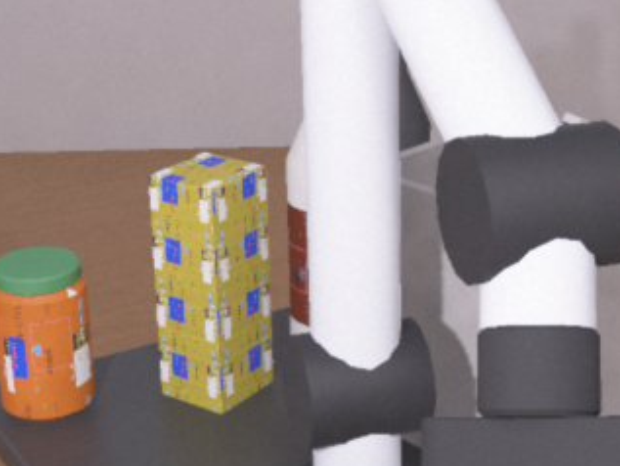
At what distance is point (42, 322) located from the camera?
1.17 meters

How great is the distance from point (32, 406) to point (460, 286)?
379 mm

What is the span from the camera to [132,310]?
2904 mm

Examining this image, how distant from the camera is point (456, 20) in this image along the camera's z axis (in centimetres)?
79.2

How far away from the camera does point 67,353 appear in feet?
3.91

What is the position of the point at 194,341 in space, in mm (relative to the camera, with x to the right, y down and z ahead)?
(-96, 91, 1207)

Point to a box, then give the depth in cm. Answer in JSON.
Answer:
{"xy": [212, 280], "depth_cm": 117.2}

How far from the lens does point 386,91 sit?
914 millimetres

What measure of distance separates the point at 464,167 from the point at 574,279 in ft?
0.27

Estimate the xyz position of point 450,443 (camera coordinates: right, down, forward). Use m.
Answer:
(0.075, 0.112, 0.768)

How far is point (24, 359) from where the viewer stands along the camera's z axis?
46.66 inches

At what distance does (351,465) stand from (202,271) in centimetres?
24.7

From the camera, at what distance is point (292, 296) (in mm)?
1286

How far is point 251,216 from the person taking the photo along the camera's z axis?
3.905 feet

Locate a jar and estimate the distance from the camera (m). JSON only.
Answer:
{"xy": [42, 333], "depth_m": 1.176}
